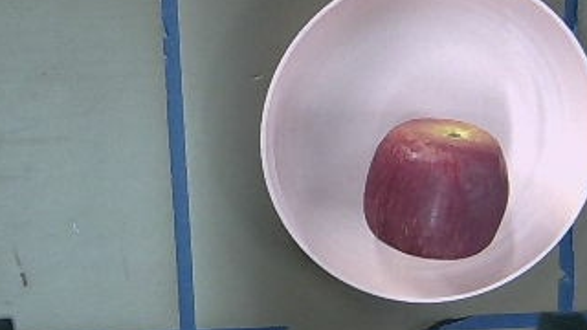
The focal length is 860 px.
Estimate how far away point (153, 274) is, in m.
0.540
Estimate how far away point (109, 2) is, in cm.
51.0
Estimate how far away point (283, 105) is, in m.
0.504
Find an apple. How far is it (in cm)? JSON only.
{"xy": [439, 184], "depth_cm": 44.7}
